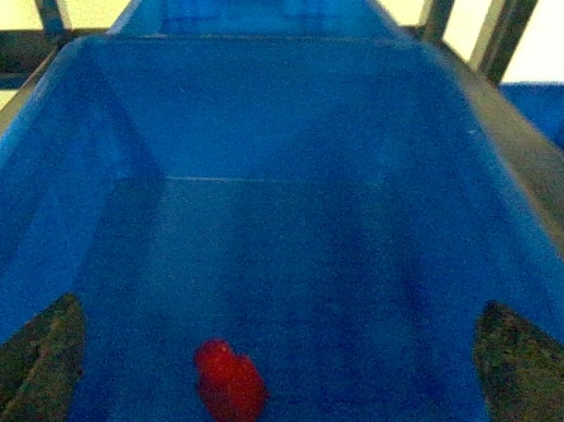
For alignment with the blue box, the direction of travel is left.
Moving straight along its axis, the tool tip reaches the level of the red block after 14 cm.
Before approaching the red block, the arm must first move 1 cm left and 19 cm down.
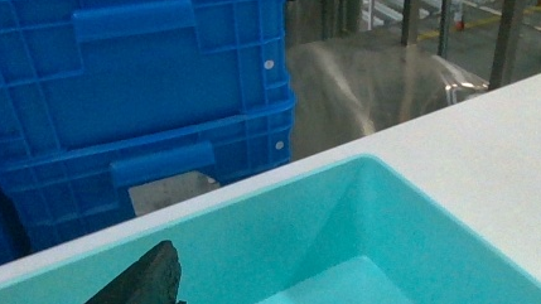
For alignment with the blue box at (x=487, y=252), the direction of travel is right.
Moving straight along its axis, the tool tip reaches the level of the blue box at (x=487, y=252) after 16 cm.
